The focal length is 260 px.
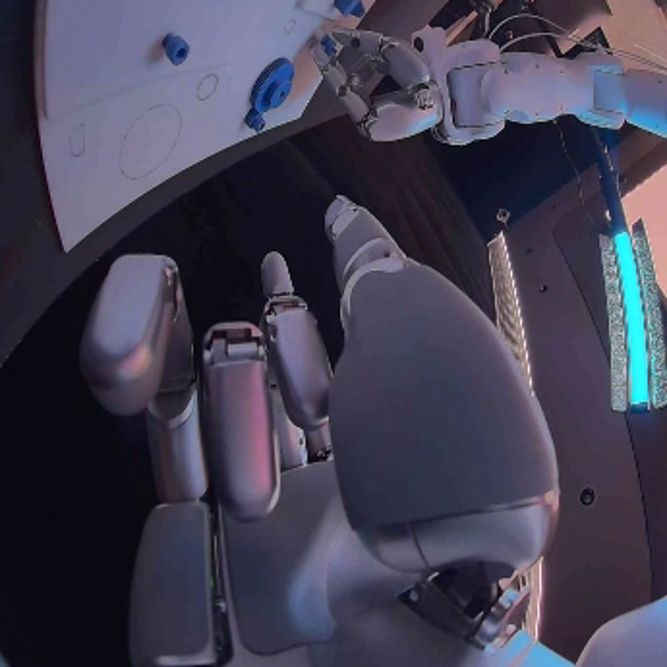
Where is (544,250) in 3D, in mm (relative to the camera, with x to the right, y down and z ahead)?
(2115, -634, 2022)

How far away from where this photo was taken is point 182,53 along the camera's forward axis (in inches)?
4.15

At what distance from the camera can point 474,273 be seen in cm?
205.4

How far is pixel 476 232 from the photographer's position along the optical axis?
2650 millimetres

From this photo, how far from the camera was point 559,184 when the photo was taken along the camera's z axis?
212.0 cm

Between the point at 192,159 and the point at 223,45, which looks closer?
the point at 223,45

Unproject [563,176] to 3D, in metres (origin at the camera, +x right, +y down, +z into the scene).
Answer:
(2.684, -1.421, 2.058)

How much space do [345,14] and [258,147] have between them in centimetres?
22.7

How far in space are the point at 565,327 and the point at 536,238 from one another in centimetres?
105.0

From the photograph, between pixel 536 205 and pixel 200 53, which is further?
pixel 536 205

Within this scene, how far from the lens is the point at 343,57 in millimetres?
330

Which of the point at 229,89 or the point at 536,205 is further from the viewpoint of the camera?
the point at 536,205

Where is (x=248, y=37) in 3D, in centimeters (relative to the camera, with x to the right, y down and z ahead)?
(-7.8, -20.2, 16.0)

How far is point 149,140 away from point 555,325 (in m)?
2.454

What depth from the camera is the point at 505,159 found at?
2.208 m

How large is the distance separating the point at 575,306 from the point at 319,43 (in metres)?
2.364

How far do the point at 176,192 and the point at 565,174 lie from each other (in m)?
3.645

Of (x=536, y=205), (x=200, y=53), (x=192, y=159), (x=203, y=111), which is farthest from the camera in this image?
(x=536, y=205)

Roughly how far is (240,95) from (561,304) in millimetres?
2472

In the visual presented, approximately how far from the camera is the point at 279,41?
194 millimetres

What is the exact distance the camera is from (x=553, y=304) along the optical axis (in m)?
1.723

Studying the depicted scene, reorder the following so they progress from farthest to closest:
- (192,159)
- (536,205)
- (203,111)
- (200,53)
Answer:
1. (536,205)
2. (192,159)
3. (203,111)
4. (200,53)

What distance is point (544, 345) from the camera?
1.672 metres
